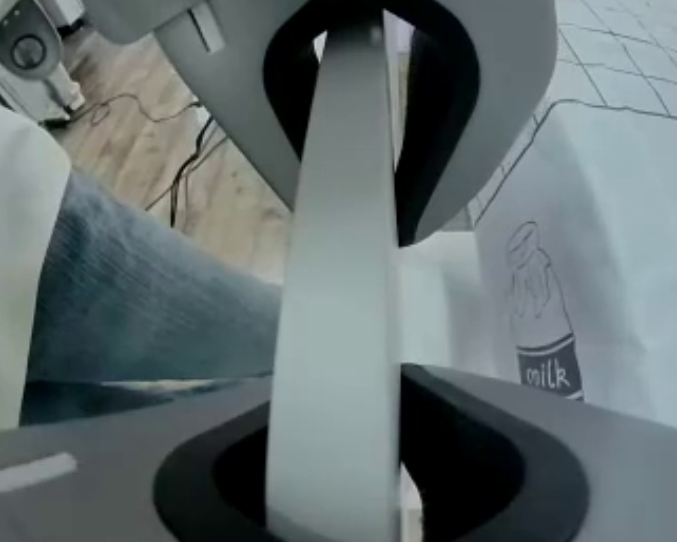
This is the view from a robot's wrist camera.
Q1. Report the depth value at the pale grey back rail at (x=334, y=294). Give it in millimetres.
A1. 63

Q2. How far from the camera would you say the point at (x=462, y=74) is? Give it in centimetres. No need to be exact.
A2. 6

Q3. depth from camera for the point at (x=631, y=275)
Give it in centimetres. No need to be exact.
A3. 12

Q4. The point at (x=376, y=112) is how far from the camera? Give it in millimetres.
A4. 78

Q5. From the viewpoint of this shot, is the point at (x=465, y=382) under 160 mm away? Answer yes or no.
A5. Yes

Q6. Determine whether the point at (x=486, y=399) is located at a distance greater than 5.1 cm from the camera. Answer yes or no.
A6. Yes

